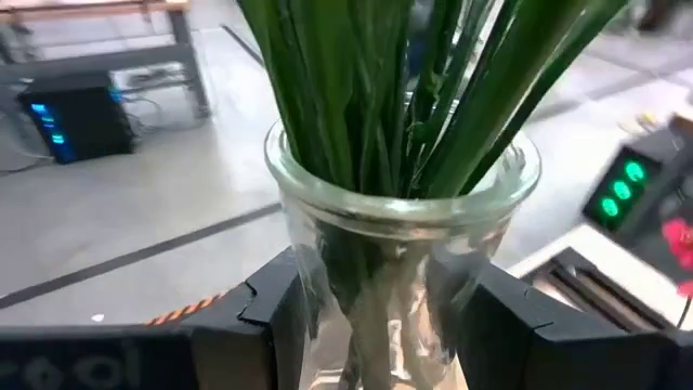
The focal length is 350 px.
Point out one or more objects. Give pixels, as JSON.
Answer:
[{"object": "clear glass vase", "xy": [403, 232]}]

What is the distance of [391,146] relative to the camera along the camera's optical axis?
0.069 meters

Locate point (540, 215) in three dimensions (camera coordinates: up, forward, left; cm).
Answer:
(-9.0, 186.1, -102.4)

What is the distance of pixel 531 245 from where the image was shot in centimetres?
170.3

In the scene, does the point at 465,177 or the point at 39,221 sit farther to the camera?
the point at 39,221

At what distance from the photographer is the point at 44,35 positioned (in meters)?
2.361

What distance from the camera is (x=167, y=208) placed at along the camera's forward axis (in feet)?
6.650

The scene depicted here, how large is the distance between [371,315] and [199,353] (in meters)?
0.040

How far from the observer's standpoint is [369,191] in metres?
0.072

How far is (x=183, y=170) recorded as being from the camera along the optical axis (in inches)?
89.85

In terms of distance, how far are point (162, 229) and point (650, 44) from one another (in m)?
5.038

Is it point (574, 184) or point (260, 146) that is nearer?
point (574, 184)

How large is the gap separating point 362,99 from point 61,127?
2855mm

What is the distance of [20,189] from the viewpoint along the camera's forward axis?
7.028ft

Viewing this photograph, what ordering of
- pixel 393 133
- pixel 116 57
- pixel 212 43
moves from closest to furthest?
pixel 393 133
pixel 116 57
pixel 212 43

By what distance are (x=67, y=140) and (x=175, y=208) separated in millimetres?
969

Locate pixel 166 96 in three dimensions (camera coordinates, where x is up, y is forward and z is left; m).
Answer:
(0.842, 2.902, 1.522)

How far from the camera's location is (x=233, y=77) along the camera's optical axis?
3.332m
